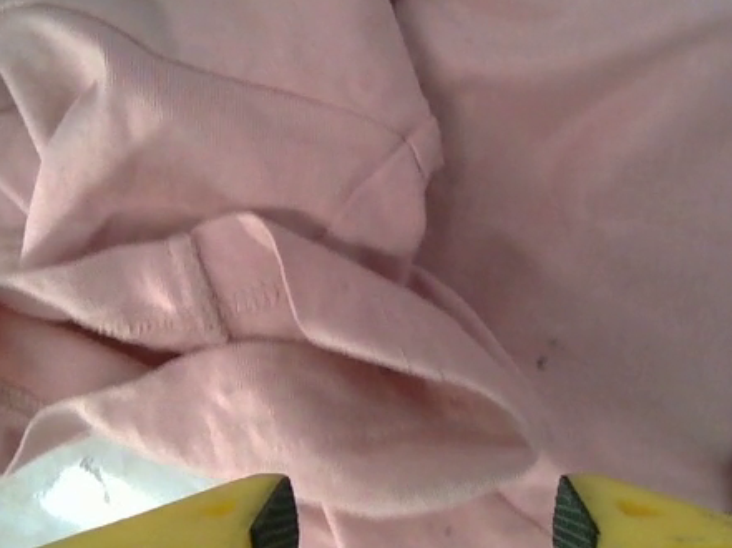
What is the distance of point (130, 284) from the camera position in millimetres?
156

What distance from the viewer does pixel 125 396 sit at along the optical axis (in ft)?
0.523

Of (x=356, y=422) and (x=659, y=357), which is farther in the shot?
(x=659, y=357)

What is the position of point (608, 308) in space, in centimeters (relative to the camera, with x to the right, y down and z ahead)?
(7.5, 1.1, 19.8)

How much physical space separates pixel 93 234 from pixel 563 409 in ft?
0.455

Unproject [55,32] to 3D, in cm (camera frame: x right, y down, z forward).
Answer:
(-7.0, -5.5, 15.3)

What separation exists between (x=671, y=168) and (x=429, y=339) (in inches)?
4.09

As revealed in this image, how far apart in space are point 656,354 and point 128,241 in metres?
0.155

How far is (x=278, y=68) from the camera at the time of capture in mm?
155

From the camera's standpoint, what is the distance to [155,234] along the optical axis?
6.53 inches

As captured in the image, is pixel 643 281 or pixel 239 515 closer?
pixel 239 515

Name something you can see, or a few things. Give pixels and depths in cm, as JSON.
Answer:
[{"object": "rolled sleeve cuff", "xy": [223, 386], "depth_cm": 15.8}]

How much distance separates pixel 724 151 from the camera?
19.3 centimetres

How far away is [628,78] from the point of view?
0.185 metres

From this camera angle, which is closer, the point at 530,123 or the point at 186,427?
the point at 186,427

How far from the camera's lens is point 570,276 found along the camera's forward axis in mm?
198

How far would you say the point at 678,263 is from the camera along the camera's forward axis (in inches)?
7.74

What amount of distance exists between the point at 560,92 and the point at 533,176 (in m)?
0.026
